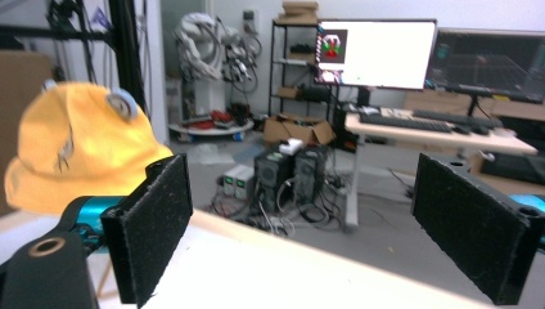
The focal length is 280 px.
(1) In this picture, how far from the camera is the lit monitor seen at (375, 53)? Answer in feet. Tell me briefly.
Solution: Its depth is about 5.0 feet.
(2) How far does the spot at (139, 81) lie from the point of view of this shot? Answer in feet. Tell me briefly.
Solution: The depth is 4.5 feet.
(3) what depth is the spot at (211, 281) at
Answer in feet. Tell me briefly.
Solution: 1.4 feet or so.
(4) Which is farther out, the spot at (491, 115) or the spot at (471, 126)? Tell me briefly.
Solution: the spot at (491, 115)
(5) What is the distance between the camera and the spot at (404, 43)? Answer in feet. Tell me briefly.
Solution: Close to 4.8 feet.
(6) Tell me the distance from the viewpoint to the spot at (324, 201). Answer in feet. Tell me briefly.
Solution: 6.5 feet.
(7) What is the distance between the camera and the spot at (16, 222)? Answer in feet. Tell me briefly.
Solution: Roughly 1.9 feet.
(8) Distance from the lit monitor seen at (375, 53) to the spot at (404, 43)? Answer in feet. Tell me briefly.
Solution: approx 0.5 feet
